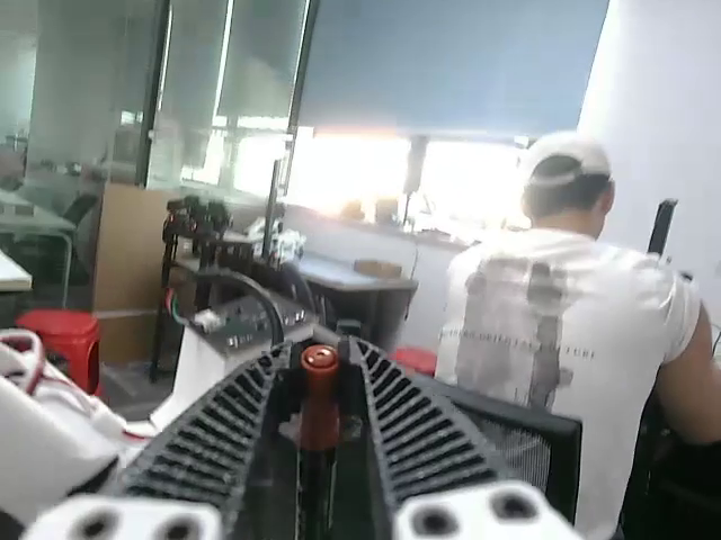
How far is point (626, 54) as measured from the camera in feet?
5.894

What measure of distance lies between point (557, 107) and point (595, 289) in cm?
141.1

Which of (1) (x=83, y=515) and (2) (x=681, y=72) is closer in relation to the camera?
(1) (x=83, y=515)

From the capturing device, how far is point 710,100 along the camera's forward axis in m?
1.650

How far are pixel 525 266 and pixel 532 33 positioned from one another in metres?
1.576

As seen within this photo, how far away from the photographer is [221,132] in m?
2.912

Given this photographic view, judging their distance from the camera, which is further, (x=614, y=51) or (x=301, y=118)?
(x=301, y=118)

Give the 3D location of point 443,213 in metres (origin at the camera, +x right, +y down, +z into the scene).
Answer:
(0.393, -0.220, 2.242)

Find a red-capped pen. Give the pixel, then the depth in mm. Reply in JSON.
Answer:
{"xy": [320, 394], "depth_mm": 122}

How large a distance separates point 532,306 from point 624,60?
143.6 centimetres

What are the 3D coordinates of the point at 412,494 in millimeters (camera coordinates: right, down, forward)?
(9, 36, 80)

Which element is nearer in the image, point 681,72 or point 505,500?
point 505,500

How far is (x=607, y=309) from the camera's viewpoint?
2.475ft

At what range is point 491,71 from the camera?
2115 millimetres

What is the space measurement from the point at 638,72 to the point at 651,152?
28.6 centimetres

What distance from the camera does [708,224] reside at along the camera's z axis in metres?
1.645

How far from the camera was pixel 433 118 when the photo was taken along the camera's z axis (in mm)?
2275

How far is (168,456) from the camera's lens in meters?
0.086
